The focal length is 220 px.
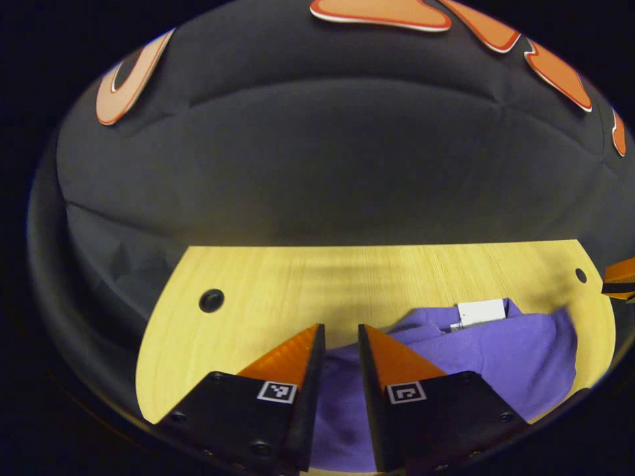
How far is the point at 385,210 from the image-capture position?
27.5 centimetres

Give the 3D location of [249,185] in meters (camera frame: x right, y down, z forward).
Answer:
(-0.095, -0.082, 0.274)

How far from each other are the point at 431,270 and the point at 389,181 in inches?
8.44

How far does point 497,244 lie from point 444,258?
0.155 metres

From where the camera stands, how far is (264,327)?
11.97 inches

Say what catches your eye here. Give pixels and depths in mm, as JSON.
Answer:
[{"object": "white tag", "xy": [481, 311], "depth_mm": 242}, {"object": "purple garment", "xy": [501, 357], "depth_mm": 167}, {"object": "wooden tabletop", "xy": [329, 277], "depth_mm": 364}]

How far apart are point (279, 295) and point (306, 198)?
19.4cm

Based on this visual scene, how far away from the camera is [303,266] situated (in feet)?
1.280

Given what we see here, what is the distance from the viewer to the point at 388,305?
0.306 meters

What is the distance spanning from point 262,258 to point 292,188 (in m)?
0.208

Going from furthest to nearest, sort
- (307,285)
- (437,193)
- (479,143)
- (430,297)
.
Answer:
(307,285)
(430,297)
(437,193)
(479,143)

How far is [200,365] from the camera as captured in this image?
0.245 metres

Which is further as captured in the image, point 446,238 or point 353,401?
point 446,238

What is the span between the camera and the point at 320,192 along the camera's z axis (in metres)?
0.266

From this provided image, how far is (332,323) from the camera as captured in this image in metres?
0.298

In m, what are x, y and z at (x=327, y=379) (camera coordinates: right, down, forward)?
(0.006, 0.205, 0.214)

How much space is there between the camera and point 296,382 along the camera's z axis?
0.246ft

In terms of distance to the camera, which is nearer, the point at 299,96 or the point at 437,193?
the point at 299,96
